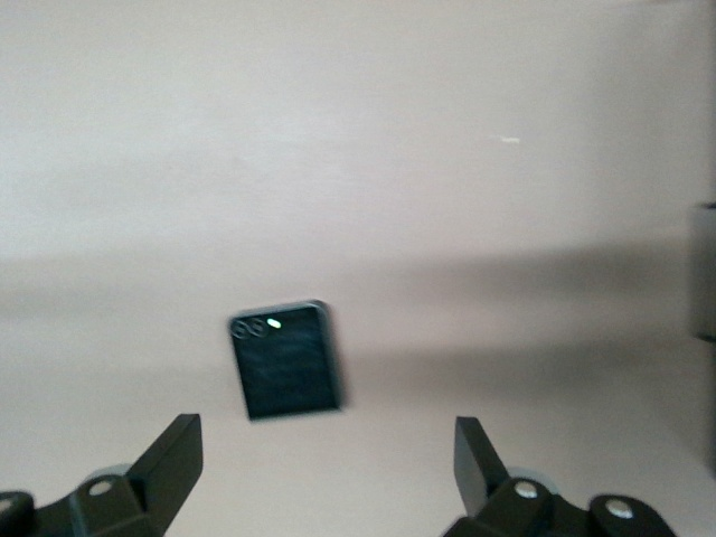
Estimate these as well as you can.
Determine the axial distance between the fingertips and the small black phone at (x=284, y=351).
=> 0.158 metres
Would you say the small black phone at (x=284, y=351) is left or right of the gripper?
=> left
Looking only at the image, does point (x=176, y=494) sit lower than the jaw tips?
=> yes
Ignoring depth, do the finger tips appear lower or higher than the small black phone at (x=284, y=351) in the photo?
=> lower
